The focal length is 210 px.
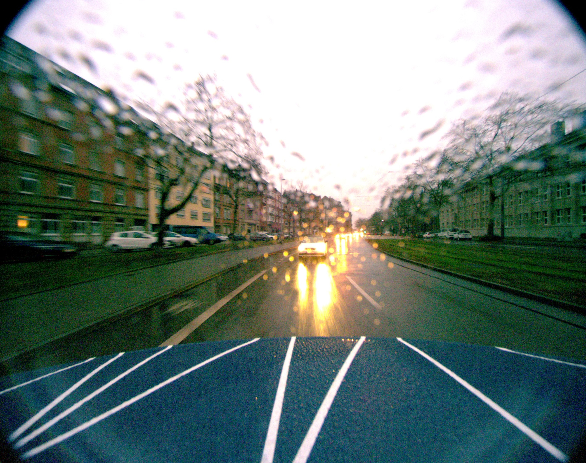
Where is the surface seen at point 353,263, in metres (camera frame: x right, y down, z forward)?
(3.15, 1.55, 10.96)

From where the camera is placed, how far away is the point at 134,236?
46.3ft

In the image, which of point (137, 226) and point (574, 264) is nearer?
point (574, 264)

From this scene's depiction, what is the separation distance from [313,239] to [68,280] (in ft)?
35.8

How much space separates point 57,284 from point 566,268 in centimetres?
1690

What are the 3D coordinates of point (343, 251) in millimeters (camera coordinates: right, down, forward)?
(4173, 1464, 17450)

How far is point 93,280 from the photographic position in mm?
6822

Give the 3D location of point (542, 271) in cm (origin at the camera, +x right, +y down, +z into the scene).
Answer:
(843, 128, 698)

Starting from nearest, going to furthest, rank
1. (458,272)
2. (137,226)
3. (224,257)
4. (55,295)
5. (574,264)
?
1. (55,295)
2. (458,272)
3. (574,264)
4. (224,257)
5. (137,226)

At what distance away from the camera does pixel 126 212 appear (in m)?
24.8

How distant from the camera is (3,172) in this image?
1609cm

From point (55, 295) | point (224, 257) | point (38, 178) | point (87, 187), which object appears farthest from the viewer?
point (87, 187)

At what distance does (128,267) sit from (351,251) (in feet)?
47.9

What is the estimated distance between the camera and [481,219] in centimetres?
4387

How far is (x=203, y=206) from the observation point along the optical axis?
124ft

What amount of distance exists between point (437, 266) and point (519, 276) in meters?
2.29

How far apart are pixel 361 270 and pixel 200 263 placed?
8.09 metres

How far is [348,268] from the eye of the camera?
9513 millimetres

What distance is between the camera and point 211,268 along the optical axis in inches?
377

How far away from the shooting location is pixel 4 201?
16097mm

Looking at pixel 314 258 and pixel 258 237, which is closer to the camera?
pixel 314 258

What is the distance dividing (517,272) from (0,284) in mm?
15751

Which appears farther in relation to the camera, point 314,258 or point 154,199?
point 154,199
